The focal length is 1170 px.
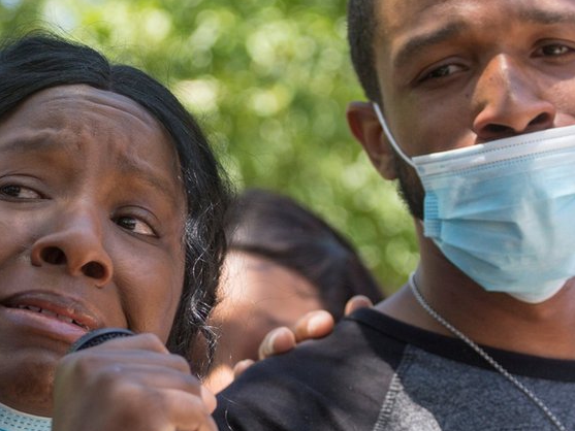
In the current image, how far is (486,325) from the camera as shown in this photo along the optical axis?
3.00 m

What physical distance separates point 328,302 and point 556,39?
5.34 ft

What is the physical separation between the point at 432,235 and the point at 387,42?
0.53 metres

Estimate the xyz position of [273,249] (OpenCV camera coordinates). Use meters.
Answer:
(-0.05, 0.13, 4.41)

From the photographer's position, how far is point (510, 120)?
112 inches

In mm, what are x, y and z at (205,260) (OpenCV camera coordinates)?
(-188, 104, 2695)

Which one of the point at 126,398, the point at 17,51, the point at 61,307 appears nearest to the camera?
the point at 126,398

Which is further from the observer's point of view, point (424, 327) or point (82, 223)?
point (424, 327)

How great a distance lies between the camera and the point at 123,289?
227 centimetres

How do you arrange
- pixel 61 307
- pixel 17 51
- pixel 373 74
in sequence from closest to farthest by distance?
pixel 61 307 < pixel 17 51 < pixel 373 74

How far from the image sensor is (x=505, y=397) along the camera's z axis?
2859 mm

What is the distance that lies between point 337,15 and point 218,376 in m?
3.12

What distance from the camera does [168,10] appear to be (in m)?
5.78

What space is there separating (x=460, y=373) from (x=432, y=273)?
33 centimetres

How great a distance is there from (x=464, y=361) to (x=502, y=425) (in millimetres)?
199

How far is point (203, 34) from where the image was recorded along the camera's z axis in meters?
5.70

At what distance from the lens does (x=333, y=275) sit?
441 cm

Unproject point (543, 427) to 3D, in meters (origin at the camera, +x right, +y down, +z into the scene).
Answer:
(0.61, 0.51, 2.83)

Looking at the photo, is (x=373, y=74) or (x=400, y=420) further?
(x=373, y=74)

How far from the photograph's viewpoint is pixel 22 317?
6.95ft

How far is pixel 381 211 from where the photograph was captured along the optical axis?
656 centimetres

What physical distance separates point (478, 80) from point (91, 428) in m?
1.56

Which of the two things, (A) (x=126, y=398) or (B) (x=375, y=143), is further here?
(B) (x=375, y=143)
